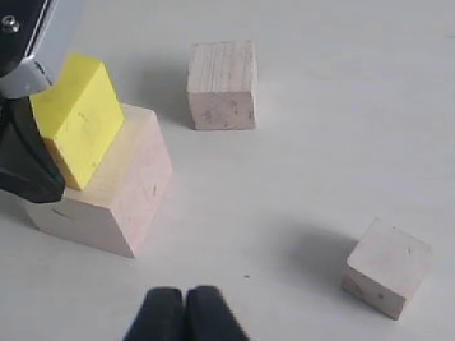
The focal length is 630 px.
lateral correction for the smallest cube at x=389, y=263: right
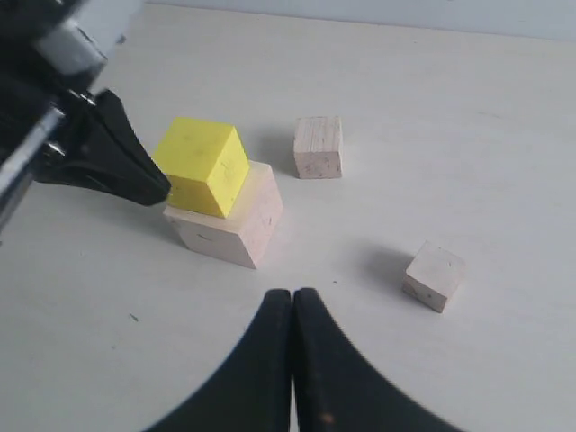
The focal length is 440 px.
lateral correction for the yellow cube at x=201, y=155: left
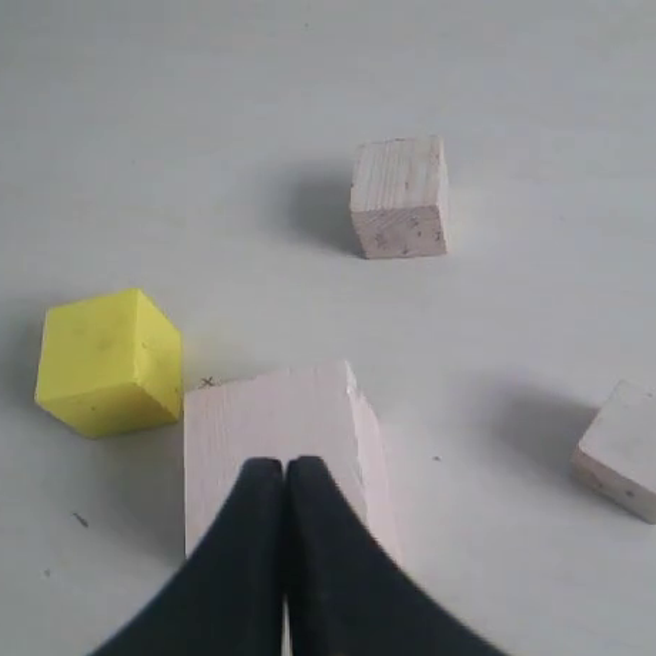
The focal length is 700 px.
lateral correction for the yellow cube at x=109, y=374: left
